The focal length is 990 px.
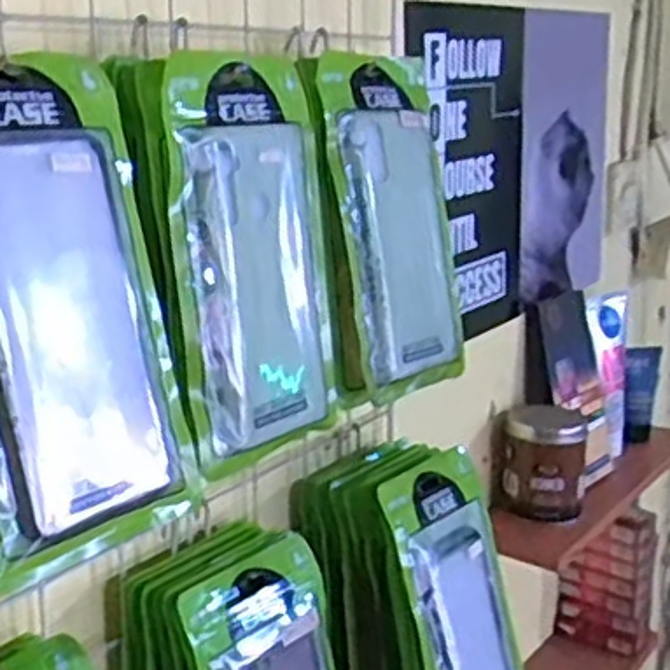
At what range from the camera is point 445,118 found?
2.623ft

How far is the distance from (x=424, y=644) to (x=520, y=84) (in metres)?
0.50

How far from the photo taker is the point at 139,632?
55.6cm

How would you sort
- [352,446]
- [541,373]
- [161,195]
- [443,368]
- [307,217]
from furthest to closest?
[541,373] > [352,446] > [443,368] > [307,217] > [161,195]

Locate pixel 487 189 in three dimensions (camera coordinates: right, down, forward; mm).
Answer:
(135, -129, 883)

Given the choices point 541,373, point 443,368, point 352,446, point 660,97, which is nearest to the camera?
point 443,368

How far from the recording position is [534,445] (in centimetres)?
94.7

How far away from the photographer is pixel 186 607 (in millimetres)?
544

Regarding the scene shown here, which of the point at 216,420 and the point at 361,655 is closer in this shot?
the point at 216,420

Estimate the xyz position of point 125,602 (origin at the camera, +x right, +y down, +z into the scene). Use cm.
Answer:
(-11.8, 15.1, 55.8)

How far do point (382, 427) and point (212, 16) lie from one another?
36.0 cm

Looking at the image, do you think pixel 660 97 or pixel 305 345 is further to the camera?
pixel 660 97

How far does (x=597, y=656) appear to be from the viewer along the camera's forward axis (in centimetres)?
116.7

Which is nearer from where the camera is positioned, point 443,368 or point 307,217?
point 307,217

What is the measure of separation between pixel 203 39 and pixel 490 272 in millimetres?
428

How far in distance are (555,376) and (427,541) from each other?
1.314 feet

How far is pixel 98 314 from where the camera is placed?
414 mm

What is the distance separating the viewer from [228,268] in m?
0.49

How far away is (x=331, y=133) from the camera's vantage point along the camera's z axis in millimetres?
568

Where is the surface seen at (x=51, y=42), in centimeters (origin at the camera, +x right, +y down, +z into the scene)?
(-14.2, -14.7, 48.7)

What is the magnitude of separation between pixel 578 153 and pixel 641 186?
170 millimetres

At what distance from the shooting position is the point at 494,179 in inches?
34.76

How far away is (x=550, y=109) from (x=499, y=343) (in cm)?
23.5
